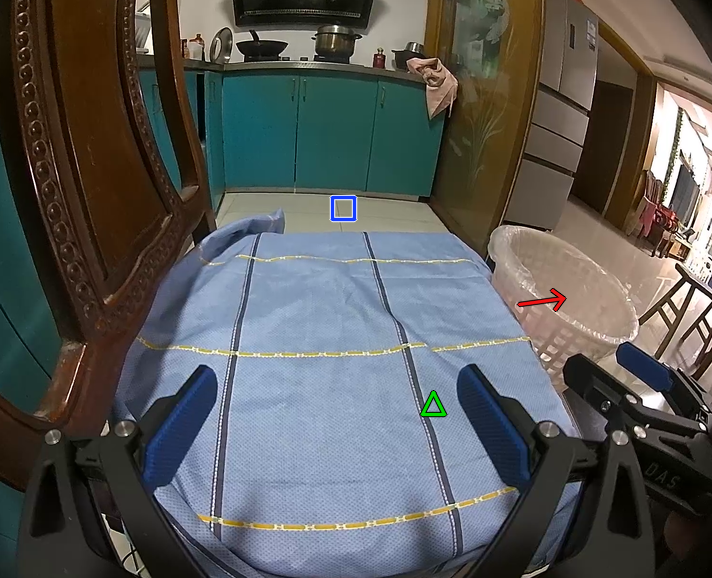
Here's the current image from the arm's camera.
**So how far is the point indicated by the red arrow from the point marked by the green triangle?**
That's roughly 416 millimetres.

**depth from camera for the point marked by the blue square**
That's 1582 millimetres.

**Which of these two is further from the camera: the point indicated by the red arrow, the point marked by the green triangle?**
The point indicated by the red arrow, I'd say.

